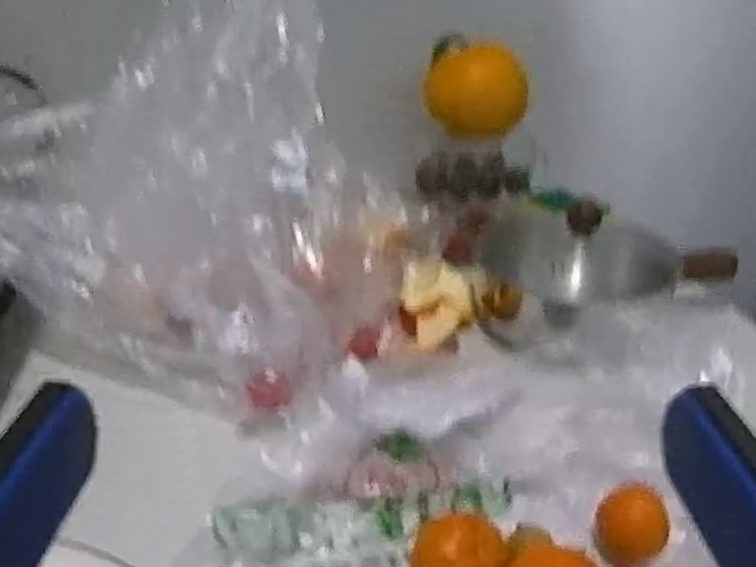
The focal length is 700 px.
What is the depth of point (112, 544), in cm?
30.4
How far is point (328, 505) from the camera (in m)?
0.327
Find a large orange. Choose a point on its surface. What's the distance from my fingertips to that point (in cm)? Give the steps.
Where the fingertips would meet: pixel (370, 379), depth ≈ 13.1 cm
Large orange: pixel (476, 91), depth ≈ 60.2 cm
Ahead = object depth - fingertip depth = 60.2 - 13.1 = 47.1 cm
Right of the fingertips ≈ 9.2 cm
Down from the fingertips ≈ -12.9 cm
Straight-line distance = √(ahead² + right² + down²) = √(47.1² + 9.2² + (-12.9)²) = 49.7 cm
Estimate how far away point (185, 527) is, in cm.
32.2
